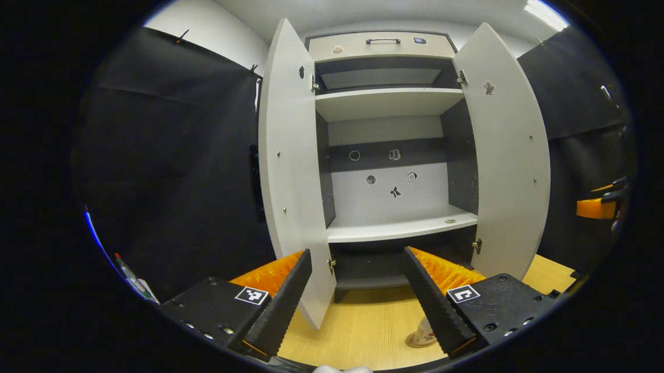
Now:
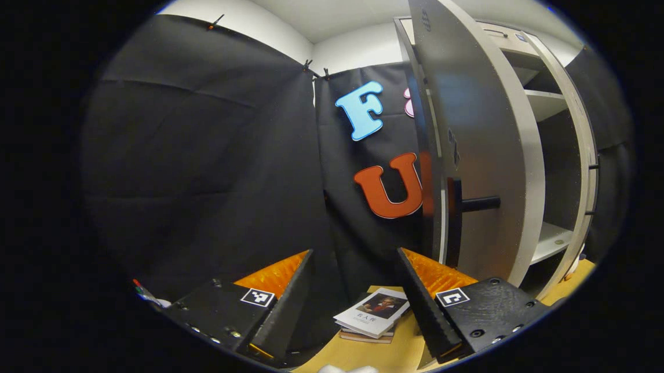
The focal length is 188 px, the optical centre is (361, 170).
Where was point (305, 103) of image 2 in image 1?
[248, 103]
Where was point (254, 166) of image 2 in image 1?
[204, 155]
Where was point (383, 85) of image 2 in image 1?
hidden
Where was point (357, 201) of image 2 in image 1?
hidden
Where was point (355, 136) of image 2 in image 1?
hidden
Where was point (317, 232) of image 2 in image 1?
[254, 212]
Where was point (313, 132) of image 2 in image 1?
[251, 128]
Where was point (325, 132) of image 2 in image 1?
hidden
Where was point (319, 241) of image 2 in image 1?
[256, 220]
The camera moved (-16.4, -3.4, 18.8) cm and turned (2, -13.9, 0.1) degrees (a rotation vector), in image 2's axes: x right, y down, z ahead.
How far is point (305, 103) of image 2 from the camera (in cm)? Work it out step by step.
Match in image 1: (248, 103)
Lens distortion: too large to triangulate
Depth ≈ 87.9 cm
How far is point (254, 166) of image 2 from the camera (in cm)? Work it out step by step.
Match in image 1: (204, 155)
Lens distortion: too large to triangulate
Depth ≈ 59.9 cm
